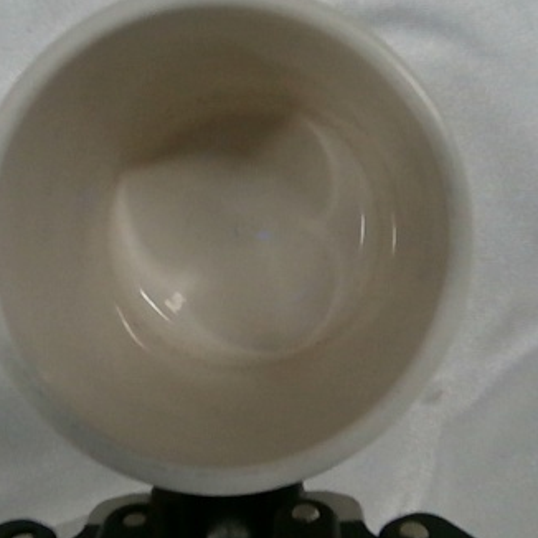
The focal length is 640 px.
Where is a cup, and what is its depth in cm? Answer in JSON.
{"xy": [220, 235], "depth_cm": 18.0}
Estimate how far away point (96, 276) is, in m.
0.162
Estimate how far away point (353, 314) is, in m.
0.178
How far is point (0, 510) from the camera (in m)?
0.221
